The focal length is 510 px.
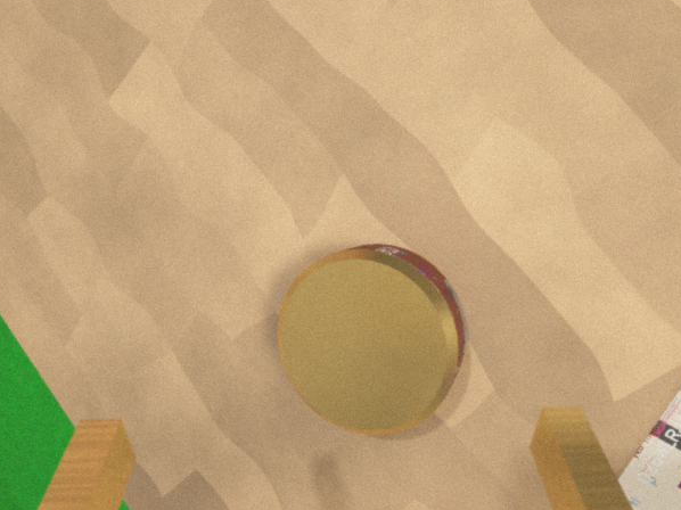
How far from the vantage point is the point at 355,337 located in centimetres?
22.4

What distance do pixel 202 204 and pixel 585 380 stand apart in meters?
0.21

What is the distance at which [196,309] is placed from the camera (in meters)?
0.30

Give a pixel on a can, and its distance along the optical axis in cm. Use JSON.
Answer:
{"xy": [372, 338], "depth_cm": 22.1}

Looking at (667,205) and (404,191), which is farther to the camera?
(404,191)

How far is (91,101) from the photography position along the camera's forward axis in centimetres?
30.7

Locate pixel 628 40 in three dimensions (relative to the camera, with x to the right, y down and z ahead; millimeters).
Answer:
(116, -87, 205)

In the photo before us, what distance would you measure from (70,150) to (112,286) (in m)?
0.09

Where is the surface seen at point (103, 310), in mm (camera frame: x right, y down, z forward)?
(-149, 35, 323)

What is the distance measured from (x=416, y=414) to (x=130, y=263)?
195 millimetres

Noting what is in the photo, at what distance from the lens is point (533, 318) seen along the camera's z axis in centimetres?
23.0

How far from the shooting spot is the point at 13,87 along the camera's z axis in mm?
329

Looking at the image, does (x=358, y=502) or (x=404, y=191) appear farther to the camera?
(x=358, y=502)

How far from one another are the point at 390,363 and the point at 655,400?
114 mm

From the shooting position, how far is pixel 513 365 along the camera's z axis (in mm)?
235

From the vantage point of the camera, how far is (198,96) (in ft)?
0.92

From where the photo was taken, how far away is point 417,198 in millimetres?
243
